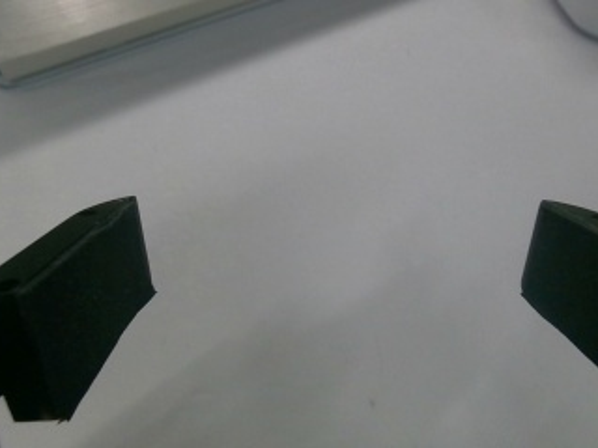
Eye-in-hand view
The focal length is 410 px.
[request] i need the depth for the spot at pixel (x=79, y=316)
(1) 6.8 cm (2) 4.3 cm
[reply] 1
[request] Depth reading at the spot at pixel (x=98, y=312)?
(1) 3.5 cm (2) 7.2 cm (3) 1.7 cm
[reply] 2
[request] Is it the case that the spot at pixel (x=43, y=75) is closer to the camera than the spot at pixel (x=85, y=202)?
(1) No (2) Yes
[reply] 1
[request] Quick one: depth of the spot at pixel (x=496, y=338)?
(1) 5.6 cm (2) 3.5 cm (3) 14.3 cm (4) 8.9 cm
[reply] 3
[request] From where this photo was taken, how far away is the spot at pixel (x=103, y=144)?
(1) 8.6 cm (2) 18.1 cm
[reply] 2
